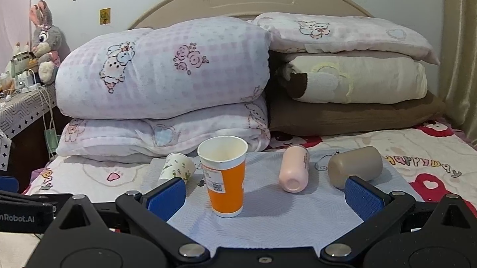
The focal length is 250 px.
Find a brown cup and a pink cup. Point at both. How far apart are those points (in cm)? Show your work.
Brown cup: pixel (356, 167), depth ≈ 47.3 cm
Pink cup: pixel (294, 169), depth ≈ 49.0 cm
Gap across the image ≈ 12.5 cm
Depth gap = 49.0 - 47.3 = 1.7 cm
Straight-line distance = sqrt(gap across the image^2 + depth gap^2) = sqrt(12.5^2 + 1.7^2) = 12.6 cm
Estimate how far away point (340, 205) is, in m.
0.452
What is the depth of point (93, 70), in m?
0.533
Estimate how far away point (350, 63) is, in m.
0.696
